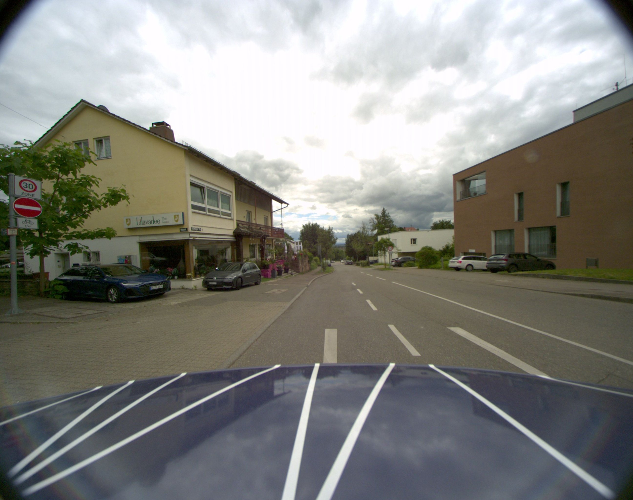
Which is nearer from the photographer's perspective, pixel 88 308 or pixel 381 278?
pixel 88 308

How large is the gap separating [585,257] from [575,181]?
5.50 m

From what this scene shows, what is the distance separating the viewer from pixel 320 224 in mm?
77681

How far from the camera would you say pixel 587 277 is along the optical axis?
1051cm

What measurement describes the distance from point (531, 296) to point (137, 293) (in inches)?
582

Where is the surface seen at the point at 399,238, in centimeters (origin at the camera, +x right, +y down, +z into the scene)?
(1905, -326, 5152)

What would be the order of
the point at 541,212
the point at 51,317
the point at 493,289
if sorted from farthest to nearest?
the point at 541,212 → the point at 493,289 → the point at 51,317

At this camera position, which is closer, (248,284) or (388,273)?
(248,284)

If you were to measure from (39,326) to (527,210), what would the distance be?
29213 millimetres

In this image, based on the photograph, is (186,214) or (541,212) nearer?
(186,214)

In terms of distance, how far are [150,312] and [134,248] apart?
6.63 metres

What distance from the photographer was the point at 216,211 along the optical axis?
13.6m

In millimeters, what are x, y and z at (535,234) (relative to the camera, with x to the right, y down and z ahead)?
(18896, -1578, 19299)

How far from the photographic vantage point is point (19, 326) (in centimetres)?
571

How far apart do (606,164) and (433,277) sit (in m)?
12.8

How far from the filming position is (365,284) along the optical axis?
44.3 feet

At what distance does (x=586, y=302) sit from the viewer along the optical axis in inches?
293

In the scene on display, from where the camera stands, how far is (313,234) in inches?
2861

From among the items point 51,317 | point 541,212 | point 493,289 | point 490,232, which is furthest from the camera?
point 490,232

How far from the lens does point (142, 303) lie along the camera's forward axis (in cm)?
877

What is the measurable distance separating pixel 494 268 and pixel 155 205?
72.7 feet

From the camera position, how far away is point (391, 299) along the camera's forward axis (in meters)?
8.30

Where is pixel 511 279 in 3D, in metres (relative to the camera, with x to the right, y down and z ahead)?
(11.68, 1.62, 13.39)
